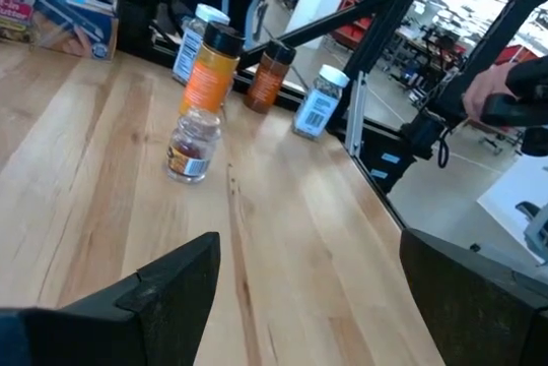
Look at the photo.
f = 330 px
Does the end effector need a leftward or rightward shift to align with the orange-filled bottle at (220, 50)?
Left.
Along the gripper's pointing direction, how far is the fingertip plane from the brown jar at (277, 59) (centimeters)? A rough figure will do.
About 42 cm.
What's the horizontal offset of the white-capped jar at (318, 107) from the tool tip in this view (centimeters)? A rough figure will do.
Right by 5 cm.
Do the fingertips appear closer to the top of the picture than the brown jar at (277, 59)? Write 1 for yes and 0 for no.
0.
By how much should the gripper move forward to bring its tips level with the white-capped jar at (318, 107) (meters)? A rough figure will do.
About 0.40 m.
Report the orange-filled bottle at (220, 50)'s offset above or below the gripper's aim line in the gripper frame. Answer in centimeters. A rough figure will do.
Up by 7 cm.
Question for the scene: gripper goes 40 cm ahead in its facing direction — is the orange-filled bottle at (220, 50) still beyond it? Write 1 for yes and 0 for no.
0
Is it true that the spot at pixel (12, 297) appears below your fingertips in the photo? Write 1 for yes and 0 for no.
1.
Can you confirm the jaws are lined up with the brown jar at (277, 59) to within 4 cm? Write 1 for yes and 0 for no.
0
